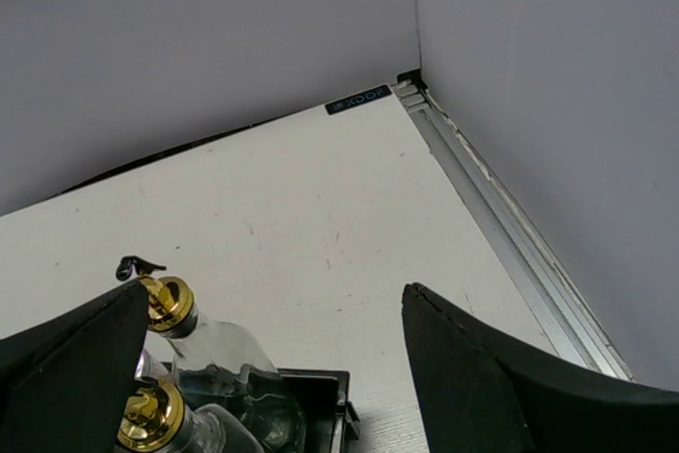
The gripper must shift which way to line up with the black tray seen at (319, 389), left or right?
A) left
B) right
-> B) right
Would moving the gripper 200 millimeters in its pointing direction leave it still before the black tray?
A) No
B) Yes
-> A) No
